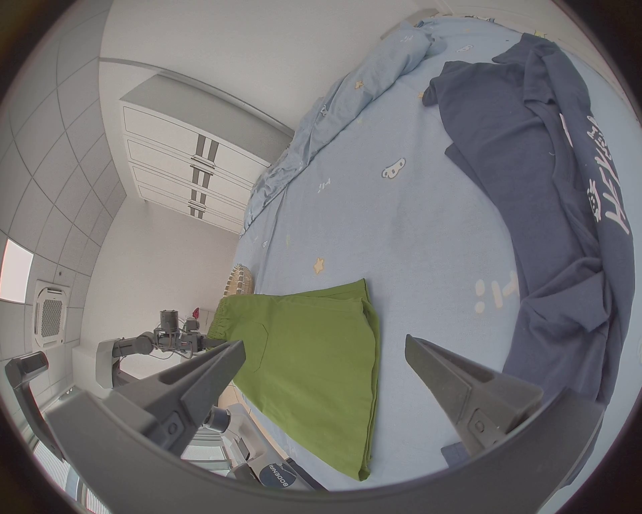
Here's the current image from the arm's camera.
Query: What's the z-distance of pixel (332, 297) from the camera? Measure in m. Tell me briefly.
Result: Somewhere near 0.297 m.
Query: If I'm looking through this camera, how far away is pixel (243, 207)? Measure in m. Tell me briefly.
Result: Looks like 1.931 m.
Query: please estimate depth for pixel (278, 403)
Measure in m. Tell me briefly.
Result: Its depth is about 0.287 m.
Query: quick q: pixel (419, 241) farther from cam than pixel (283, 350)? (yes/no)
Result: no
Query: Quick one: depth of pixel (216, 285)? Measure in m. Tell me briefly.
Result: The camera is 3.279 m from pixel (216, 285).
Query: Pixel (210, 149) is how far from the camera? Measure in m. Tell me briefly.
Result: Approximately 1.157 m.
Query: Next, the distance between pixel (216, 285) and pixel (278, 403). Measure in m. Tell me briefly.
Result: My estimate is 3.654 m.
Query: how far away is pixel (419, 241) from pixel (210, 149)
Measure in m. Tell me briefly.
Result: About 1.670 m.
